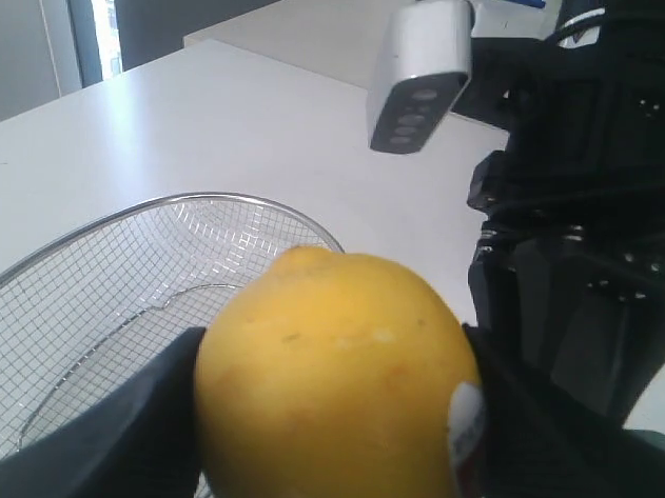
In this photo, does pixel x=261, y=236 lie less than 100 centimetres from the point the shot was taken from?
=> Yes.
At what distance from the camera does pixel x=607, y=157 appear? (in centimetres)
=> About 17.4 centimetres from the camera.
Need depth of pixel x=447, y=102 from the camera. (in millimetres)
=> Roughly 178 millimetres.
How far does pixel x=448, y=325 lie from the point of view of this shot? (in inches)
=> I'd estimate 3.9 inches.
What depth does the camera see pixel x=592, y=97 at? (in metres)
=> I'd estimate 0.182 metres.
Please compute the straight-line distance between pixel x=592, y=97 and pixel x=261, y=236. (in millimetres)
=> Estimated: 259 millimetres.
